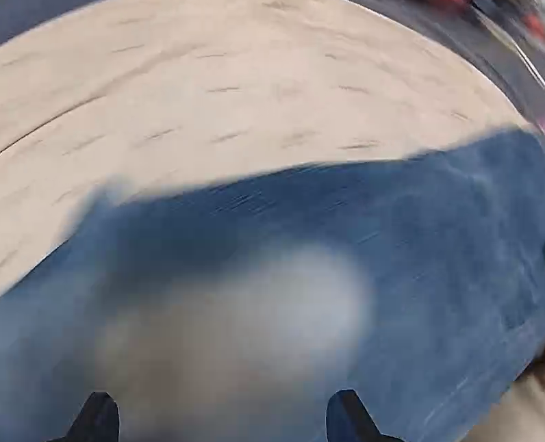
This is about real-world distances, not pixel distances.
point-to-point distance point [478, 146]–point [143, 45]: 23.7 cm
point [478, 146] depth (from camera): 25.1 cm
extra camera distance point [56, 15] compared to point [311, 167]: 6.0 cm
farther item, point [166, 157] vs point [143, 45]: point [143, 45]
estimated depth of point [1, 83]: 24.6 cm
camera-to-point [216, 174] distance: 21.8 cm
